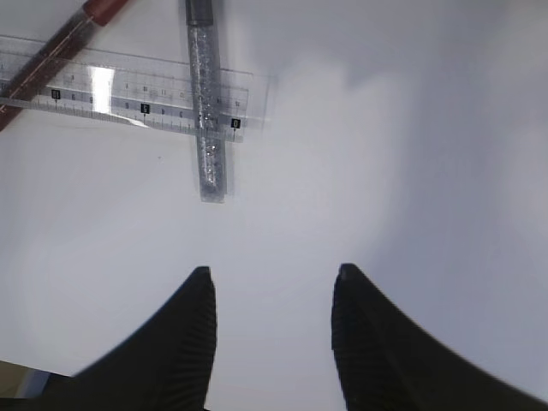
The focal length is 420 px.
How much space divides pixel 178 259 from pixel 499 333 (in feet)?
0.69

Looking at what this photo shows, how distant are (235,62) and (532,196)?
18.0 cm

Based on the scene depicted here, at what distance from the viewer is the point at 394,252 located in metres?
0.26

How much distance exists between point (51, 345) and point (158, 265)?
0.12 metres

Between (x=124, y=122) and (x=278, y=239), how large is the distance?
11.4cm

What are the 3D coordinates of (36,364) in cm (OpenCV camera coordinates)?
(-18.3, 13.4, 32.4)

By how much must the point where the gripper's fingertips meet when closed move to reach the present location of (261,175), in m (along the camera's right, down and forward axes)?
(-0.007, -0.034, 0.129)

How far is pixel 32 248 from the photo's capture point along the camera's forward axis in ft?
0.94

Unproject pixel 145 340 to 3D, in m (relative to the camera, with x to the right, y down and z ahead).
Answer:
(-0.025, 0.029, 0.081)

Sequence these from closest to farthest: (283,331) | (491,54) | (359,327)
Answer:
(359,327) → (491,54) → (283,331)

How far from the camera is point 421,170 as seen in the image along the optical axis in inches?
9.34

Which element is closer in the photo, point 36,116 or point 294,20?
point 294,20

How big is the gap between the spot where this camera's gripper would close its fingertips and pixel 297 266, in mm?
149

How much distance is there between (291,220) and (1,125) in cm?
17.9

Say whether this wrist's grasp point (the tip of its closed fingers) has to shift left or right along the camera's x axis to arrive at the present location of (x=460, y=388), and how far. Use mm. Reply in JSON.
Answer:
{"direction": "right", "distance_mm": 29}

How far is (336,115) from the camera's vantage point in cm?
23.2

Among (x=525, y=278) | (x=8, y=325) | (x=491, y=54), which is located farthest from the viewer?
(x=8, y=325)

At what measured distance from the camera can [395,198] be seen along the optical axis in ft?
0.80

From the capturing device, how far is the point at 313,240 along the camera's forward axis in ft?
0.85

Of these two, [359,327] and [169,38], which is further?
[169,38]

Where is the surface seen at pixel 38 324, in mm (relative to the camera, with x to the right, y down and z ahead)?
(-173, 99, 310)

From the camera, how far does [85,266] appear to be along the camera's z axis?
28.7cm

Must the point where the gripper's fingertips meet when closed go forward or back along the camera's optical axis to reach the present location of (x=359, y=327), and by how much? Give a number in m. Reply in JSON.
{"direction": "back", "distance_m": 0.029}

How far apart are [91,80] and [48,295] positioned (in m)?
0.16

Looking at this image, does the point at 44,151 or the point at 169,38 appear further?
the point at 44,151

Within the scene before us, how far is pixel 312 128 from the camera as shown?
23.6 centimetres

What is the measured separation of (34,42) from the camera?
0.773 feet
